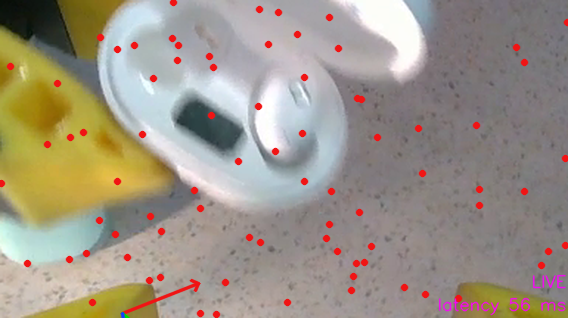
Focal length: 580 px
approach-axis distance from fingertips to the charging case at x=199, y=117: 3.9 centimeters
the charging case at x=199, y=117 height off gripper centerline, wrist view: 1.5 centimeters up
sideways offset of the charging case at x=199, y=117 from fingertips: 2.2 centimeters to the left
